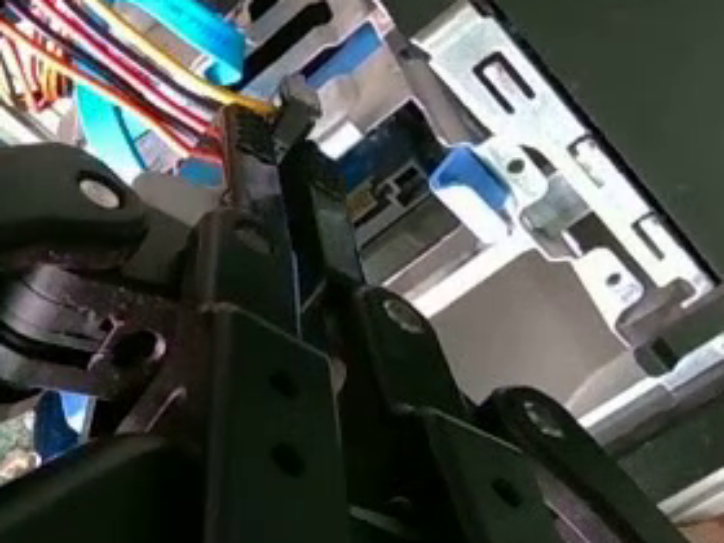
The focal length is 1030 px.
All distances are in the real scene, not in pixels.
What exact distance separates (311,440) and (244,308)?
0.024 metres

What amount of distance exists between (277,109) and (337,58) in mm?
70

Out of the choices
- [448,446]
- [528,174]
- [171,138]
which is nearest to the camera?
[448,446]

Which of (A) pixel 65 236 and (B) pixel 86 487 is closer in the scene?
(B) pixel 86 487

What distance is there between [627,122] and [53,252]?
0.354 feet

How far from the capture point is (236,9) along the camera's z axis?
0.916 ft

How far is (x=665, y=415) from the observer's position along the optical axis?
0.738ft

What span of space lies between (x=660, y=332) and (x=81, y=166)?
135 millimetres

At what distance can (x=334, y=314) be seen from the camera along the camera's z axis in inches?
5.25

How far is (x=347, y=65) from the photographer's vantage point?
223 mm

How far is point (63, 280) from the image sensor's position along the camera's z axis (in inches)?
4.14

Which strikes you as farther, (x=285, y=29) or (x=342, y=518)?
(x=285, y=29)

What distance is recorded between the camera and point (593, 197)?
19.1cm

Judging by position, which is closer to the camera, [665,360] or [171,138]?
[171,138]

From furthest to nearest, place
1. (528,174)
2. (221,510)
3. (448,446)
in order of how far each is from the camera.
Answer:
(528,174) > (448,446) > (221,510)

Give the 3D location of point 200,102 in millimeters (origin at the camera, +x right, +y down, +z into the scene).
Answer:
(-26, -27, 161)

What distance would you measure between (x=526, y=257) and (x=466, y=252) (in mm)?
86

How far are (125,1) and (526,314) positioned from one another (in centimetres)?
13.4

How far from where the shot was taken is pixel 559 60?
16.8 cm

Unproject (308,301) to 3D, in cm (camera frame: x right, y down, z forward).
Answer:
(-0.7, 0.4, 13.5)

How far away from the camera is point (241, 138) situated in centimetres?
14.9

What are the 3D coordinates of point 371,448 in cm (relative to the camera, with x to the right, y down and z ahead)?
(0.1, 1.9, 11.3)

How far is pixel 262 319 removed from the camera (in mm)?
109
